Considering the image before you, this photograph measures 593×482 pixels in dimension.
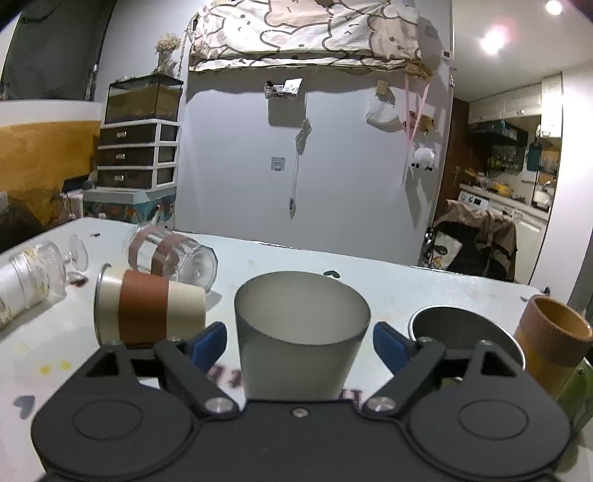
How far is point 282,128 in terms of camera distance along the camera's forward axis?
39.51 inches

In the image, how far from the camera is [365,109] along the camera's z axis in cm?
93.6

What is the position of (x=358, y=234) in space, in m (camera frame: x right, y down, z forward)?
(0.229, -0.095, 1.113)

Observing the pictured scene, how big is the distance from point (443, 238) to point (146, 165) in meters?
1.23

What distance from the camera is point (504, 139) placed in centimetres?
208.3

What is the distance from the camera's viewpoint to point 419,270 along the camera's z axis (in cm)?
50.8

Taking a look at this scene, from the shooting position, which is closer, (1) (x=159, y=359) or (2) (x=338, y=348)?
(1) (x=159, y=359)

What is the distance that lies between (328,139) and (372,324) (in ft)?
2.83

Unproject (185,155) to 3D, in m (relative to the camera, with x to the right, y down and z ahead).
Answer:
(-0.519, -0.449, 1.082)

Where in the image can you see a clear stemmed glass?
(70,256)

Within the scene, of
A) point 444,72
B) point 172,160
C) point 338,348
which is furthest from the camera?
point 172,160

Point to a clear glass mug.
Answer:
[172, 257]

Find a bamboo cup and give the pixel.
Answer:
[552,333]

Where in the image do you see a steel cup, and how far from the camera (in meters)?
(459, 330), 0.168 meters

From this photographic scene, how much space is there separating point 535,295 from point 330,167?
3.127ft

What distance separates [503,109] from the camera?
1805mm

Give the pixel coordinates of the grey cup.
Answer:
(302,333)

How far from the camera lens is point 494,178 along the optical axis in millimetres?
2576

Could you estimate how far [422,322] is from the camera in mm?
164

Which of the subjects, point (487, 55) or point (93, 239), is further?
point (487, 55)

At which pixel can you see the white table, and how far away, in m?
(407,293), 0.417 m

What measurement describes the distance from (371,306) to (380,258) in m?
0.81

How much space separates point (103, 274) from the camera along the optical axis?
197 mm
